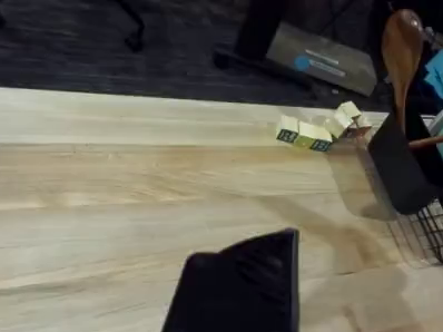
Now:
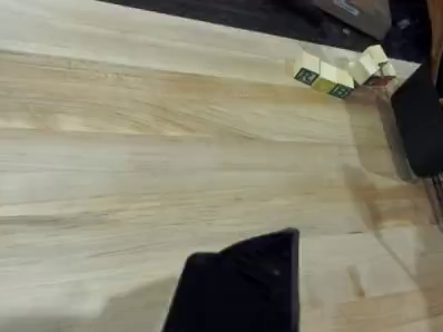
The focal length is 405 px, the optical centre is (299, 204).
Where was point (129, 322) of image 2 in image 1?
out of view
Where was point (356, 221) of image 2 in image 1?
[347, 262]
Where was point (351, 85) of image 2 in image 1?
[329, 139]
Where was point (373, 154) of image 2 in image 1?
[357, 198]
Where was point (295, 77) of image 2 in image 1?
[277, 138]
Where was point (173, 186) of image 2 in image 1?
[170, 246]
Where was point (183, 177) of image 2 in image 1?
[179, 237]
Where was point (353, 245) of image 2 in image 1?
[346, 285]
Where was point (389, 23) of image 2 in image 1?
[374, 80]
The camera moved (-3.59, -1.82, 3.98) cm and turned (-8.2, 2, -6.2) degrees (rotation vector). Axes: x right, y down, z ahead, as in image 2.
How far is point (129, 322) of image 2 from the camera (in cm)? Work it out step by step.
Match in image 1: out of view, so can't triangulate
Estimated depth ≈ 40.1 cm
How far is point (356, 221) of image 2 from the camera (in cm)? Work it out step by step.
Match in image 1: (347, 262)
Lens distortion: small
Corrected for the turn = (347, 262) rotated by (8.2, -2, 6.2) degrees = (329, 208)
Shift in x = 329 - 356 = -27 px
Pixels from centre = 329 - 299 = 30 px
Depth = (focal length * move right - pixels from centre * move ahead) / shift = (405 * (-3.59) - 30 * 3.98) / (-27) = (-1453.95 - 119.4) / (-27) = -1573.35 / (-27) = 58.3 cm
